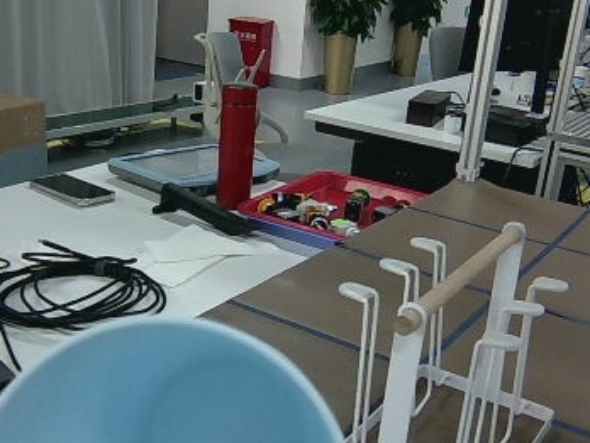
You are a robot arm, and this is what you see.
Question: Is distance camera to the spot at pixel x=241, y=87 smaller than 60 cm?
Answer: Nope.

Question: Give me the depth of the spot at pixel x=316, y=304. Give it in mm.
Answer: 915

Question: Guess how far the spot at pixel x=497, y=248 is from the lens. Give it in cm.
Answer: 64.7

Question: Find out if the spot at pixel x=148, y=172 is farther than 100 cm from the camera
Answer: Yep.

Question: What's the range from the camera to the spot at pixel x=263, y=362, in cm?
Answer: 18.6

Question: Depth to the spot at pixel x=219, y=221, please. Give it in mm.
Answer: 1325

